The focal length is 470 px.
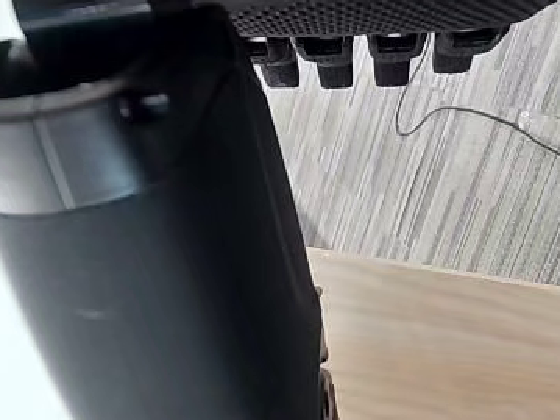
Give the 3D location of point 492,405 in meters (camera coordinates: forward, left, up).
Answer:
(0.370, -0.170, -0.156)

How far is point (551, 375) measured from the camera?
379 mm

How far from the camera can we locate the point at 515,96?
1.054 metres

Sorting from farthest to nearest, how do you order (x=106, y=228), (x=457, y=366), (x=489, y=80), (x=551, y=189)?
(x=489, y=80) → (x=551, y=189) → (x=457, y=366) → (x=106, y=228)

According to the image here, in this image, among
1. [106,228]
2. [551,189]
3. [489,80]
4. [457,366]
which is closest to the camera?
[106,228]

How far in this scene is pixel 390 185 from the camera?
158.6 centimetres

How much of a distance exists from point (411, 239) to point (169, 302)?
1.414 meters

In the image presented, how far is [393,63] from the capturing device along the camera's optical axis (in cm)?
11.9

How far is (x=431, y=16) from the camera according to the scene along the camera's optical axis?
67 millimetres

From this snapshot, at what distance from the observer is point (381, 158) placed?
1703 millimetres

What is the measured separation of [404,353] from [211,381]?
32.2 cm

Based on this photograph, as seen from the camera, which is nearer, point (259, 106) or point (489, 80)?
point (259, 106)

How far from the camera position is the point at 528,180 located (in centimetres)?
97.5

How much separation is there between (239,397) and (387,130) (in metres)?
1.714

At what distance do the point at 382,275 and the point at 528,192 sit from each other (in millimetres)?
790

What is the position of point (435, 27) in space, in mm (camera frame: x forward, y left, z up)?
(73, -26, 30)

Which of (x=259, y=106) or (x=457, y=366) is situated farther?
(x=457, y=366)

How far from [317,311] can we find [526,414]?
399mm

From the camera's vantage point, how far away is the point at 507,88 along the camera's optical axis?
1.086m

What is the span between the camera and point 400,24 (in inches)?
2.79

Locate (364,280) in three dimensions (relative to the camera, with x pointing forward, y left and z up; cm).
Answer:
(33.5, -6.1, -5.0)

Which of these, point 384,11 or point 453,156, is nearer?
point 384,11
